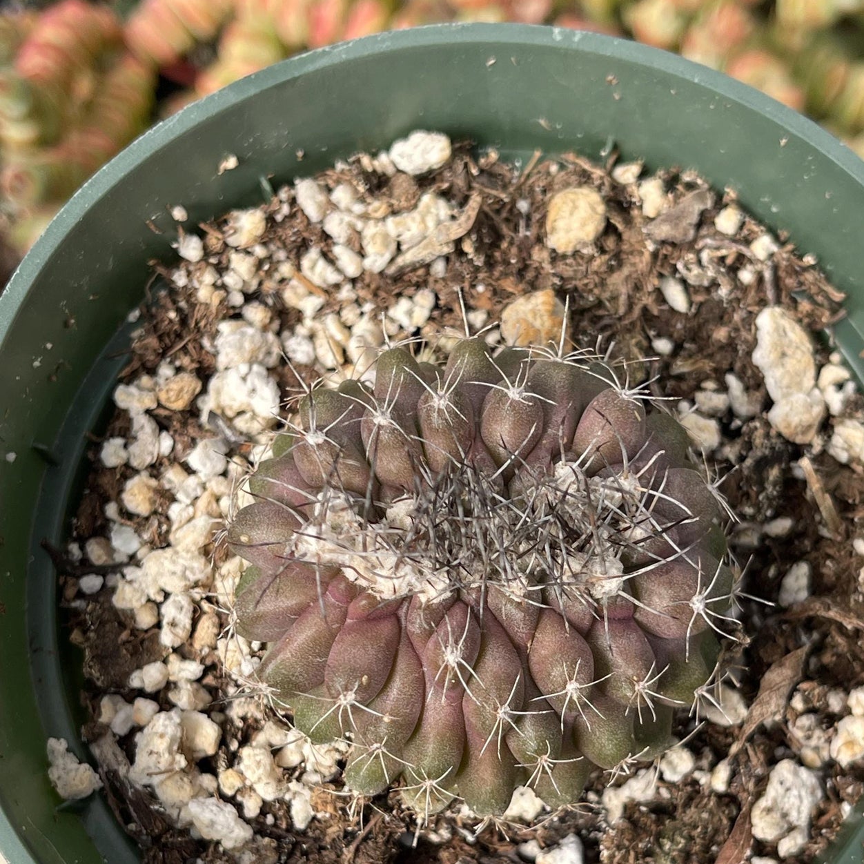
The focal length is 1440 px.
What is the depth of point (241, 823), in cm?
15.5
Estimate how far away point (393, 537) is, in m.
0.12
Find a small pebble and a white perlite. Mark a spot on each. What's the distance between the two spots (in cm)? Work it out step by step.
Small pebble: pixel (786, 801), depth ≈ 15.5 cm
White perlite: pixel (789, 375), depth ≈ 16.2 cm
Offset across the image ≈ 4.7 cm
Depth offset = 16.2 − 15.5 = 0.7 cm
Distance = √(offset across the image² + depth offset²) = √(4.7² + 0.7²) = 4.8 cm
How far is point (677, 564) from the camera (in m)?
0.13
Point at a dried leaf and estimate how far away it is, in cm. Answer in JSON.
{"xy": [773, 693], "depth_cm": 15.5}
